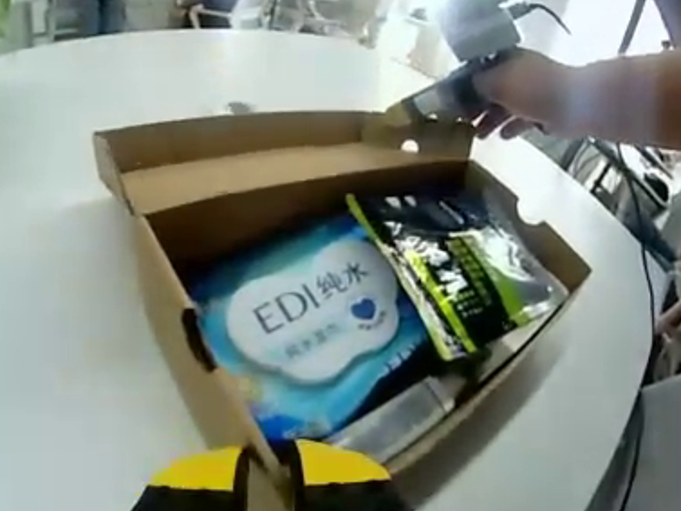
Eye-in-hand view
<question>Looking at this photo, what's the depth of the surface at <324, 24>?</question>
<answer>111.7 inches</answer>
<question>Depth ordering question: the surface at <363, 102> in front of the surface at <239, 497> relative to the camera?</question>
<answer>No</answer>
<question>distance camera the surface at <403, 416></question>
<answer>7.7 inches</answer>
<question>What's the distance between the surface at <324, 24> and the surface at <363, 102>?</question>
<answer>109.0 inches</answer>
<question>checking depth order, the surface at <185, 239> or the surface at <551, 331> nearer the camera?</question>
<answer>The surface at <185, 239></answer>
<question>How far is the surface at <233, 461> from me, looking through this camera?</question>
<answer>3.5 inches</answer>
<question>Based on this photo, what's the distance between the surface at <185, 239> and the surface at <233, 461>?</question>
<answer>5.3 inches</answer>
